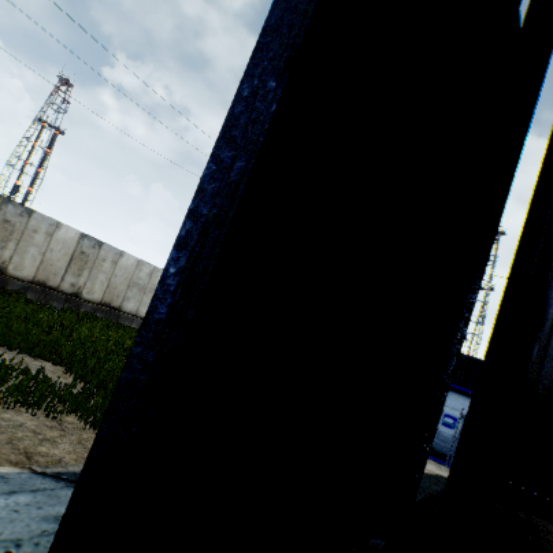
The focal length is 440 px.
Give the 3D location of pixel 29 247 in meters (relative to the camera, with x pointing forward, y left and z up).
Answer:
(17.75, 10.51, 1.27)

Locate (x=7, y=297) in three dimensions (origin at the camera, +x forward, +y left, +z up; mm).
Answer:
(14274, 9216, -700)

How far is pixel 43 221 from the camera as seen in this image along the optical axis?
17981 millimetres

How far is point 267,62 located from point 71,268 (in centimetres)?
2030

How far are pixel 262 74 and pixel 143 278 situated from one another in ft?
74.4

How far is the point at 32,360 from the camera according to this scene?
913cm

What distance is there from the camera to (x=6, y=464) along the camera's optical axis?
4500 millimetres

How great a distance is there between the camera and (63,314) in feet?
53.2

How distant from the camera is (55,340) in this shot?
1144cm

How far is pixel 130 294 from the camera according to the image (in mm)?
22672

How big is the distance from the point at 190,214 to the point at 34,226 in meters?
19.1

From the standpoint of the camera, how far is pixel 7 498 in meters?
3.19

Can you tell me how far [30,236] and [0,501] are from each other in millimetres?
17185

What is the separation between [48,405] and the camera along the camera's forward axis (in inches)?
250

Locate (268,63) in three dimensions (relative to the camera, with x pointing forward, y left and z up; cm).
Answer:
(162, 4, 79)

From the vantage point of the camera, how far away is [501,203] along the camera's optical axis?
5.61 meters
